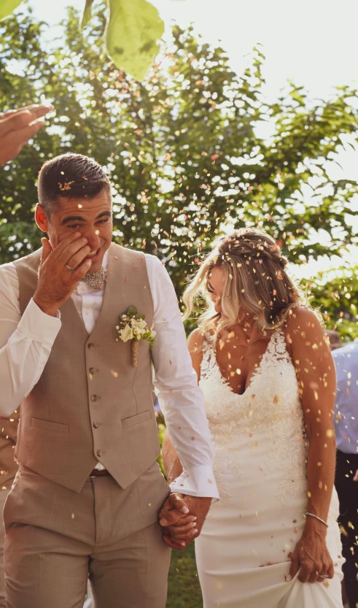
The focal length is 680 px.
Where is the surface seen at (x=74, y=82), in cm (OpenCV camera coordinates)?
(-97, -206, 630)

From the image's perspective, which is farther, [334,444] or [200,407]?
[334,444]

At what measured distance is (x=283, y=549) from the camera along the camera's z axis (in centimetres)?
311

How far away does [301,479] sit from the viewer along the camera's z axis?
317 cm

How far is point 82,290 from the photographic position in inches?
99.3

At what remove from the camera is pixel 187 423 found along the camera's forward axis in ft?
8.38

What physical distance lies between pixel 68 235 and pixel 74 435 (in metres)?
0.68

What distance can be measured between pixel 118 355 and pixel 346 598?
3487mm

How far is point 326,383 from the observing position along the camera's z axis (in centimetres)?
309

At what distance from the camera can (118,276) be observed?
2572 mm

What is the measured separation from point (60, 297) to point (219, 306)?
1.59 meters

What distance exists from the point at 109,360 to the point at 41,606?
2.69ft

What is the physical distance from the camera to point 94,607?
243 cm

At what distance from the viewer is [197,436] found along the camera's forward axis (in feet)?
8.35

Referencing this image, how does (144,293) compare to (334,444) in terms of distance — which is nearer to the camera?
(144,293)

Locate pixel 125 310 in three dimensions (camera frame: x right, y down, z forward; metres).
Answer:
(-0.19, 0.02, 2.48)

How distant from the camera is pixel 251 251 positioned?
3531 millimetres

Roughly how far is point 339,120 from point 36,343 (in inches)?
185

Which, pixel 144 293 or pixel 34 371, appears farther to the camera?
pixel 144 293

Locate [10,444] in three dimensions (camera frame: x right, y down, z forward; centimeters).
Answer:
(-90, 75, 363)

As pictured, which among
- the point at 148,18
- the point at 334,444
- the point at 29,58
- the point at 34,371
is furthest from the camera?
the point at 29,58

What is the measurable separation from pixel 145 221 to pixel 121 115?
1133 millimetres

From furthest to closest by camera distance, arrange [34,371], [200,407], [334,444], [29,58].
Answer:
1. [29,58]
2. [334,444]
3. [200,407]
4. [34,371]
